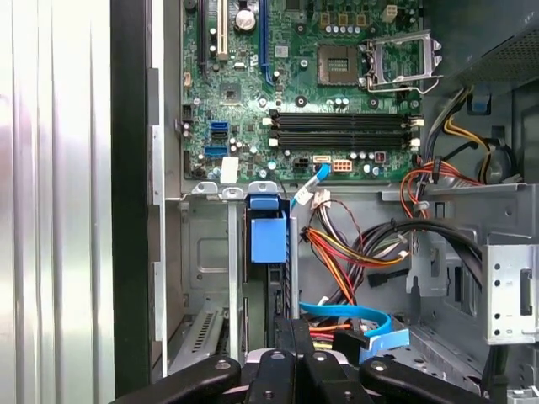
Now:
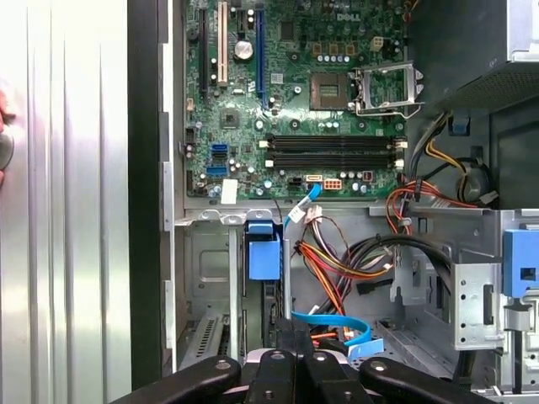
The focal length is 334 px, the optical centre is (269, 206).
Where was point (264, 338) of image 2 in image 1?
[267, 331]
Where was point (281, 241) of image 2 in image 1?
[288, 220]
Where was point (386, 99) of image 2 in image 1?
[400, 74]
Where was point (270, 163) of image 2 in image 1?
[275, 142]
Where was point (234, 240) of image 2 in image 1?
[234, 218]
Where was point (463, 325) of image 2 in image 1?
[497, 315]
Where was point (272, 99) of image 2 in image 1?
[276, 74]
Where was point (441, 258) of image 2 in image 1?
[465, 243]
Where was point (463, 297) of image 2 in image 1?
[497, 283]
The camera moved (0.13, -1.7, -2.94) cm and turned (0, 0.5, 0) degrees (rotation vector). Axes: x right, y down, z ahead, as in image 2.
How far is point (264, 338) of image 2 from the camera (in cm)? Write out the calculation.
Same point in image 1: (267, 331)
Lens distortion: small
With the camera's turn undone = (267, 331) rotated by (0, -0.5, 0) degrees = (264, 331)
Disparity in y = 331 − 338 = -7 px, too small to triangulate
Depth ≈ 23.4 cm
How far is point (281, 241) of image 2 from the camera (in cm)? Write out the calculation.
Same point in image 1: (288, 220)
Lens distortion: small
With the camera's turn undone = (288, 220) rotated by (0, -0.5, 0) degrees = (285, 220)
Disparity in y = 220 − 241 = -21 px
Pixels from centre = 220 − 206 = 14 px
Depth = (focal length × move down − pixels from centre × move ahead) / disparity = (334 × (-1.7) − 14 × (-2.94)) / (-21) = (-567.8 − (-41.16)) / (-21) = -526.64 / (-21) = 25.1 cm
